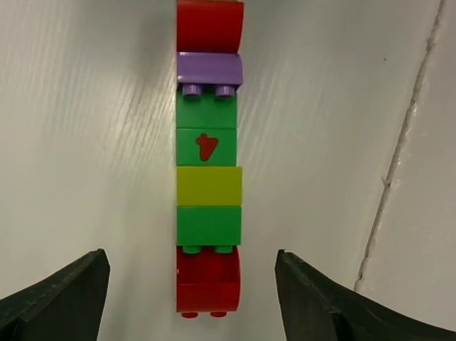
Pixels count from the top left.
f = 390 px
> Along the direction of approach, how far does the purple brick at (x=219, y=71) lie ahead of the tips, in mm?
88
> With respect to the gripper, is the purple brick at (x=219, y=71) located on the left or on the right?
right
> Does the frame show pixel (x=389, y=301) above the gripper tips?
no
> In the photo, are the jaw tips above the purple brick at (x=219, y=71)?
no
